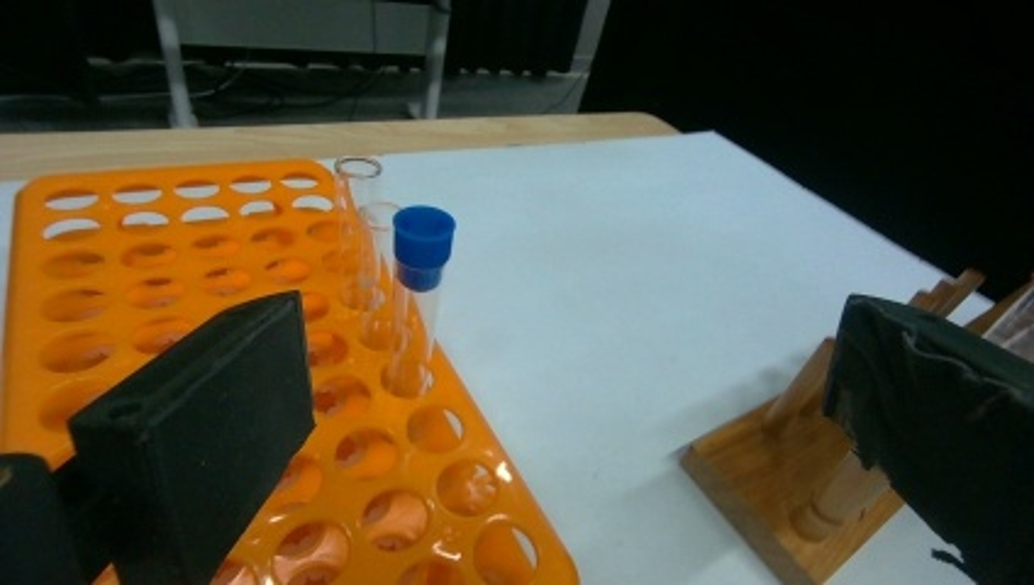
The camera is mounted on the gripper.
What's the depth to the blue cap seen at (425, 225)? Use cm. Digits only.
14
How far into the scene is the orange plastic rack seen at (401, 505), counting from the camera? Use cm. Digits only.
15
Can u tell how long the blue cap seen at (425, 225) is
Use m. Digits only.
0.02
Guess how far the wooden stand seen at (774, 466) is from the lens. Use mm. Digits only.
232
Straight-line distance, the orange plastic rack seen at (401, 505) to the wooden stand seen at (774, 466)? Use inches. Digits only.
7
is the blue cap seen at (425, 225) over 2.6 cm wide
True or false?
false
